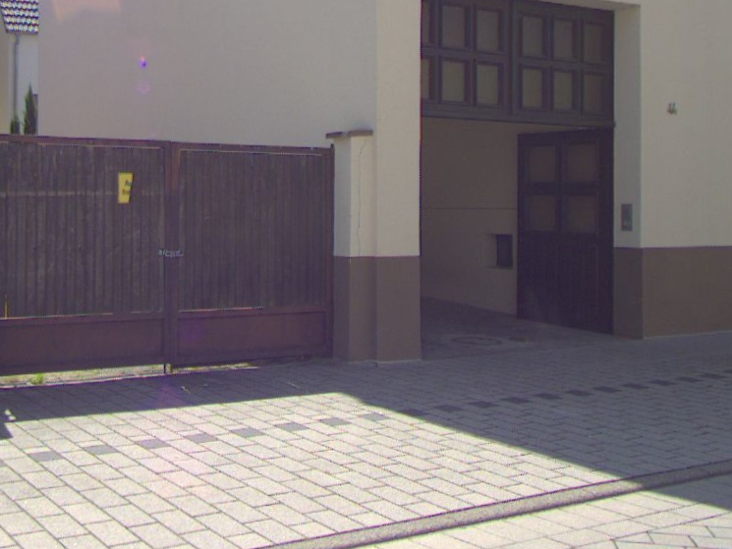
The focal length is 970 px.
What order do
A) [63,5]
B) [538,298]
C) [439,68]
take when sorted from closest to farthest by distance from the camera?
1. [439,68]
2. [538,298]
3. [63,5]

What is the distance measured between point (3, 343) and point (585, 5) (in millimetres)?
7688

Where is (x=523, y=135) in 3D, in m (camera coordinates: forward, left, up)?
(12.88, -1.93, 1.73)

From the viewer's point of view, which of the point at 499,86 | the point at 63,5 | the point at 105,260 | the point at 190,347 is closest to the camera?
the point at 105,260

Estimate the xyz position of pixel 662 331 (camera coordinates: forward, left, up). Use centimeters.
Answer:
(1187, -321, -57)

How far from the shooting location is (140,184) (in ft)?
26.8

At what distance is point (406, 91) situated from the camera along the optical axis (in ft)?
31.3

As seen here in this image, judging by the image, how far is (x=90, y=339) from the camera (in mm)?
8054

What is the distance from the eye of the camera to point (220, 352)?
889cm

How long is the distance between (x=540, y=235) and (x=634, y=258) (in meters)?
1.32

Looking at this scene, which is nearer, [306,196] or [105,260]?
[105,260]

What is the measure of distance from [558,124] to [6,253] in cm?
734

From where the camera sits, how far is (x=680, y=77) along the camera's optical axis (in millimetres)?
12164

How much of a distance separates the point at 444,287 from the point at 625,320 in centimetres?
313

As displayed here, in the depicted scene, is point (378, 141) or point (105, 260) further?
point (378, 141)

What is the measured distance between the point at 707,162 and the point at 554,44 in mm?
2229

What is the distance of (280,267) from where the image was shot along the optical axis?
9.18 meters

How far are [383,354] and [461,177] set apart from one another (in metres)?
5.28

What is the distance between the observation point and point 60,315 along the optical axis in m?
7.82

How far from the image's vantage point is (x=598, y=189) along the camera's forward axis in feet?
39.7

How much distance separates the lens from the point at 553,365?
368 inches

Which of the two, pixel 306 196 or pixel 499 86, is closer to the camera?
pixel 306 196

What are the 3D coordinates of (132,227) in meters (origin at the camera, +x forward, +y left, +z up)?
(8.21, 2.02, 0.38)
